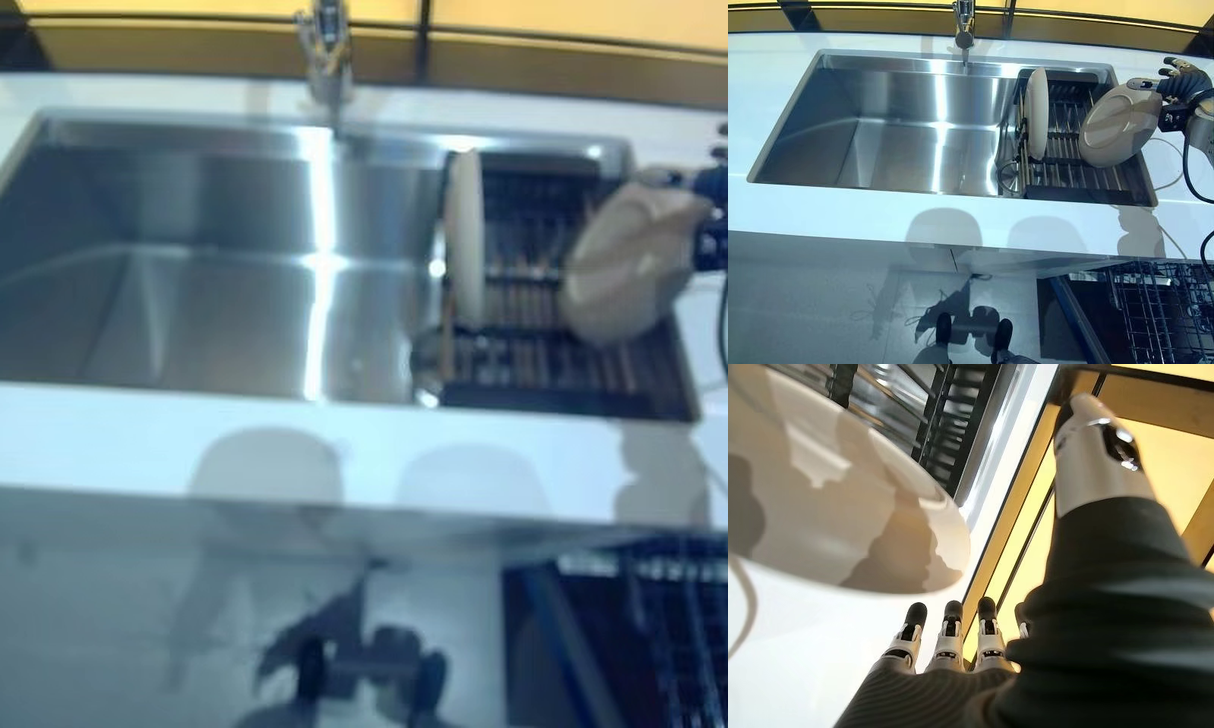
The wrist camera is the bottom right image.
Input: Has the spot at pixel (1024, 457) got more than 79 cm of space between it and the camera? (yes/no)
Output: no
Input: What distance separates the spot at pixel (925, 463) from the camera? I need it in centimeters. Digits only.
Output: 33.0
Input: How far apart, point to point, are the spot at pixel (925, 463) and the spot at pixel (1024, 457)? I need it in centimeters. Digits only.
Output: 17.6
